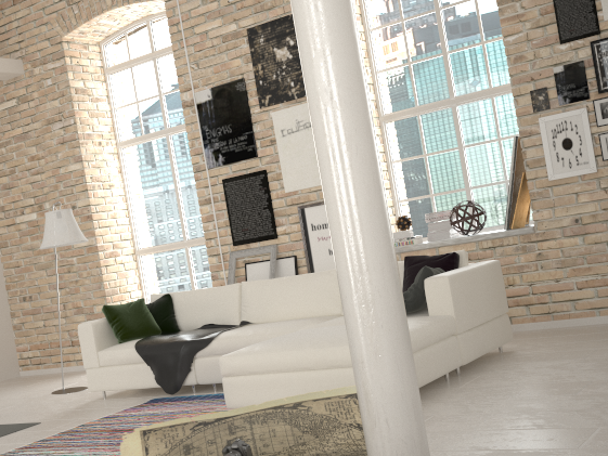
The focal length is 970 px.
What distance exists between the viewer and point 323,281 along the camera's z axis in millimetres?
7796

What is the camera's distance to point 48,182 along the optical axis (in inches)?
426

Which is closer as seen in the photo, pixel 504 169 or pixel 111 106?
pixel 504 169

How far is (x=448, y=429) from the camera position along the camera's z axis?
16.3 ft

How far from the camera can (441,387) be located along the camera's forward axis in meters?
6.23

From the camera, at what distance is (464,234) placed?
880 cm

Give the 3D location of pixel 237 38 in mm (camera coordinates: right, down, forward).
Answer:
(-651, -1845, 9535)

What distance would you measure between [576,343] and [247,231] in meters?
3.49

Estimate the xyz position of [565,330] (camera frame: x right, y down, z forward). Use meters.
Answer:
(2.02, 0.82, 8.04)

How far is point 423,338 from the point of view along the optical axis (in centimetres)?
597

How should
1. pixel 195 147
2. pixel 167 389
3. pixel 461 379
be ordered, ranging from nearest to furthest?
pixel 461 379 < pixel 167 389 < pixel 195 147

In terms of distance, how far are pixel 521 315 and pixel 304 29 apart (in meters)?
5.14

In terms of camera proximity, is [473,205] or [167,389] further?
[473,205]

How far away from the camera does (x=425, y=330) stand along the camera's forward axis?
605 cm

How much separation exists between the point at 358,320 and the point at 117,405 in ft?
13.7

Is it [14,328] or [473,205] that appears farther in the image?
[14,328]

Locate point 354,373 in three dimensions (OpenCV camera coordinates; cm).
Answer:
(20, 58, 390)

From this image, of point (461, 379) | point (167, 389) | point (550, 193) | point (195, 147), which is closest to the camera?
point (461, 379)

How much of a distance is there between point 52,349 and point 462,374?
19.4 ft

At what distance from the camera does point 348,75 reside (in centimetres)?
384

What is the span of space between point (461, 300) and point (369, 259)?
2.91 metres

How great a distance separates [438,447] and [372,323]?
1075mm

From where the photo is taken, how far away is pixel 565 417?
488cm
